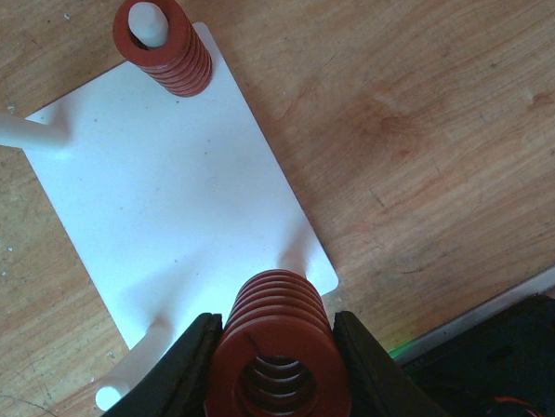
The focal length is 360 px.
[request] Looking at this photo, what's the depth of point [244, 46]?
a: 20.3 cm
b: 44.2 cm
c: 29.9 cm
[reply] a
[request] Could you figure out which of point [17, 6] and point [285, 353] is farther away?
a: point [285, 353]
b: point [17, 6]
[reply] b
[request] Is point [156, 284] nearer the camera than point [151, 359], or is it the reverse?
a: point [156, 284]
b: point [151, 359]
[reply] b
[request] How far away from the viewer does point [148, 189] sit?
a: 11.1 cm
b: 19.3 cm
[reply] b
[request] Please tell me the depth of point [108, 200] as seen from the camera.
a: 37.5 cm
b: 19.4 cm
[reply] b
[request] If I drew a straight line from point [244, 46] to point [17, 6], how long would it be?
a: 6.3 cm
b: 3.0 cm
c: 13.4 cm
[reply] c
